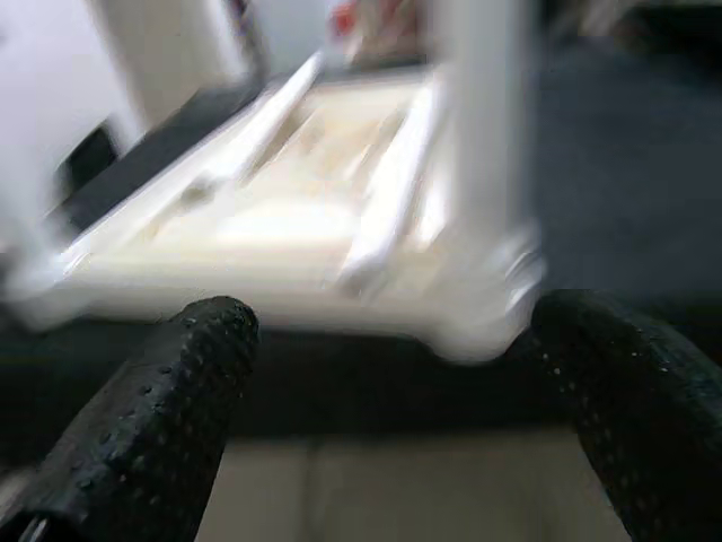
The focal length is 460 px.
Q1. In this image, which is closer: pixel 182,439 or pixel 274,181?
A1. pixel 182,439

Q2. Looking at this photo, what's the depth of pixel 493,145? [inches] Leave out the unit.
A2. 8.6

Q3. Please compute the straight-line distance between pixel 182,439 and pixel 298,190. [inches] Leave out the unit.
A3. 16.2

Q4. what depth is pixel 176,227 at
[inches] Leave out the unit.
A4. 16.3

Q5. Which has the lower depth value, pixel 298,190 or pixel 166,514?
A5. pixel 166,514

